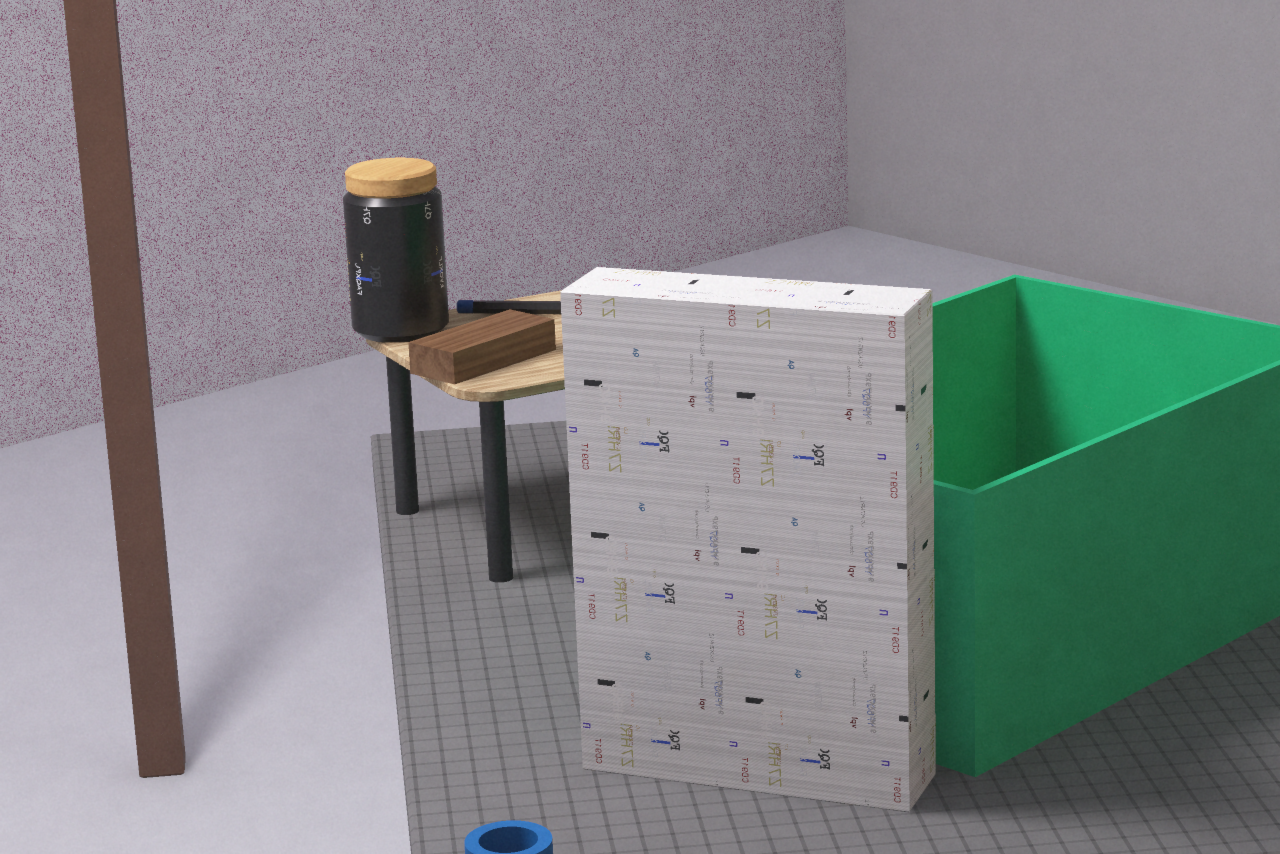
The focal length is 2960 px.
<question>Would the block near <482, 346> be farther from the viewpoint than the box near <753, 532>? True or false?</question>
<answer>true</answer>
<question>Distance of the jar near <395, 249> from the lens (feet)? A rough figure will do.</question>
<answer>It's 7 ft away.</answer>
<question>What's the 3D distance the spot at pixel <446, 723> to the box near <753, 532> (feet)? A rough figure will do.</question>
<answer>That's roughly 1 ft.</answer>
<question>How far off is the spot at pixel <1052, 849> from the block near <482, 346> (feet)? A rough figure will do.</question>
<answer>That's roughly 2 ft.</answer>
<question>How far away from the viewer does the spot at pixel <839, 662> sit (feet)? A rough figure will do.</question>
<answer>It's about 5 ft away.</answer>
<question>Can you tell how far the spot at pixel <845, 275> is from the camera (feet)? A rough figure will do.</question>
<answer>That's 18 ft.</answer>
